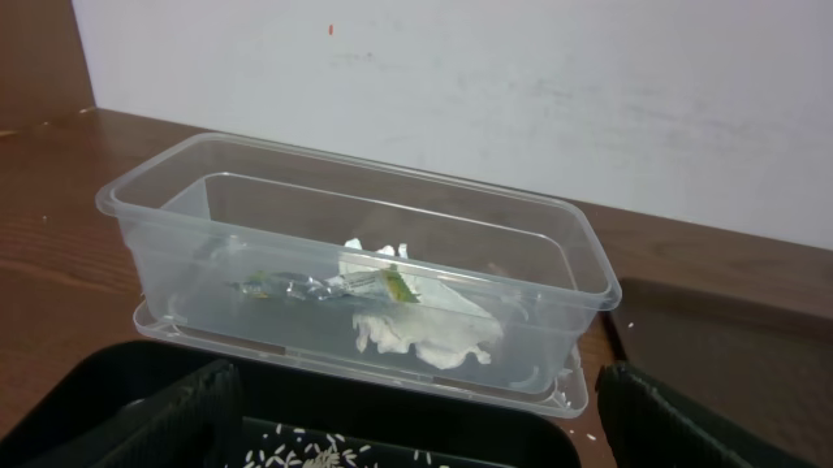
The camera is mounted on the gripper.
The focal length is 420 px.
The end effector reaches the black tray at pixel (475, 430) with its fingertips after moving 3.4 cm right, 14.5 cm down and 10.5 cm forward.
